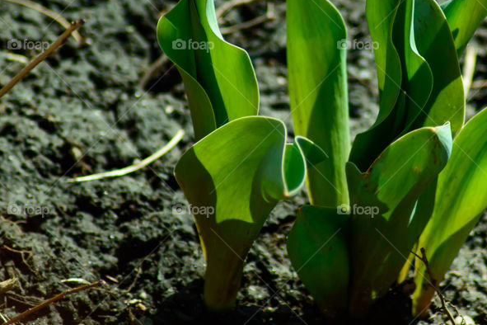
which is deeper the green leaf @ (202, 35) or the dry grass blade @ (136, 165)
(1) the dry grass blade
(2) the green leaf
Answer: (1) the dry grass blade
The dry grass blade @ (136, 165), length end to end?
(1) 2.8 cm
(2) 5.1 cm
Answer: (2) 5.1 cm
